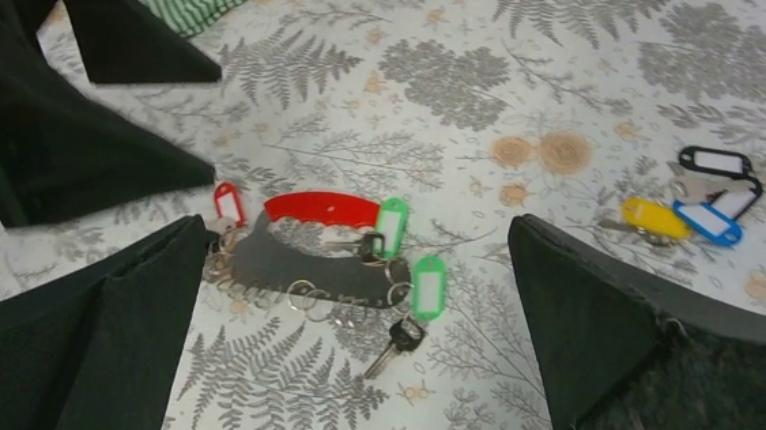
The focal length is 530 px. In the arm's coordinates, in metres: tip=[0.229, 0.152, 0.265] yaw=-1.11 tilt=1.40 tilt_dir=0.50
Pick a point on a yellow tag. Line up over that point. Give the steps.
Yellow tag: at (642, 214)
Spot straight below the gripper: (444, 368)
Error right in the image ≈ 0.153 m
Error up in the image ≈ 0.102 m
Image right, in the arm's axes = (cos(yaw), sin(yaw)) = (cos(-1.11), sin(-1.11)) = (0.445, -0.896)
Image up, in the arm's axes = (-sin(yaw), cos(yaw)) = (0.896, 0.445)
Move = error right * image right + error up * image up = 0.153 * (0.445, -0.896) + 0.102 * (0.896, 0.445) = (0.159, -0.092) m
Target = tip + move = (0.229, 0.152) + (0.159, -0.092) = (0.388, 0.060) m
Distance to move = sqrt(0.159^2 + (-0.092)^2) = 0.184 m
Lined up before the move (within 0.02 m)? 0.184 >= 0.02, so no
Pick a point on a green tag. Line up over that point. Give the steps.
Green tag: at (430, 275)
Spot straight below the gripper: (444, 368)
Error right in the image ≈ -0.004 m
Error up in the image ≈ 0.063 m
Image right, in the arm's axes = (cos(yaw), sin(yaw)) = (cos(-1.11), sin(-1.11)) = (0.445, -0.896)
Image up, in the arm's axes = (-sin(yaw), cos(yaw)) = (0.896, 0.445)
Move = error right * image right + error up * image up = -0.004 * (0.445, -0.896) + 0.063 * (0.896, 0.445) = (0.055, 0.032) m
Target = tip + move = (0.229, 0.152) + (0.055, 0.032) = (0.284, 0.184) m
Distance to move = sqrt(0.055^2 + 0.032^2) = 0.064 m
Lined up before the move (within 0.02 m)? 0.064 >= 0.02, so no
